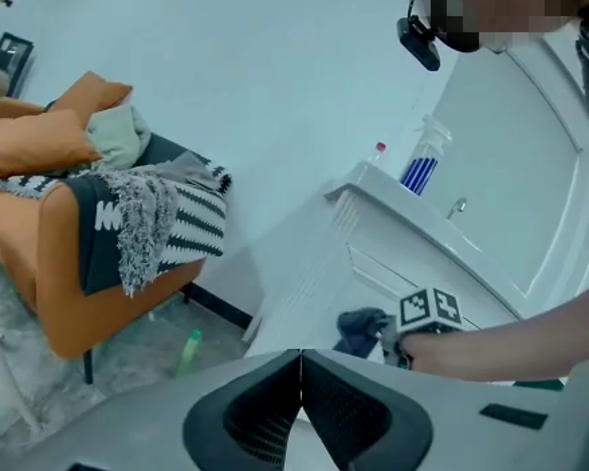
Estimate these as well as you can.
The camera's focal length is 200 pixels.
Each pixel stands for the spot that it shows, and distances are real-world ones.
Q1. What distance is there between the spot at pixel (278, 125) and the spot at pixel (421, 260)? A rough figure will do. Reply in plain English.
A1. Best guess: 75 centimeters.

Q2. What distance is there between the spot at pixel (455, 332) and the spot at pixel (200, 208)? A rough figure will do. Reply in plain English.
A2. Best guess: 64 centimeters.

Q3. What distance is there between the spot at pixel (250, 207) and the spot at pixel (401, 349)? A rough figure will do. Reply in plain English.
A3. Best guess: 76 centimeters.

Q4. depth from camera for the spot at pixel (455, 332)
A rough figure will do. Reply in plain English.
A4. The spot at pixel (455, 332) sits about 22 centimeters away.

Q5. Find the distance between the spot at pixel (278, 125) and the camera. A rough figure will do. Reply in plain English.
A5. Somewhere near 81 centimeters.

Q6. What is the depth value of the spot at pixel (200, 208)? A rough figure will do. Reply in plain English.
A6. Close to 56 centimeters.

Q7. Find the depth of the spot at pixel (421, 260). A rough figure will do. Reply in plain English.
A7. The spot at pixel (421, 260) sits about 38 centimeters away.

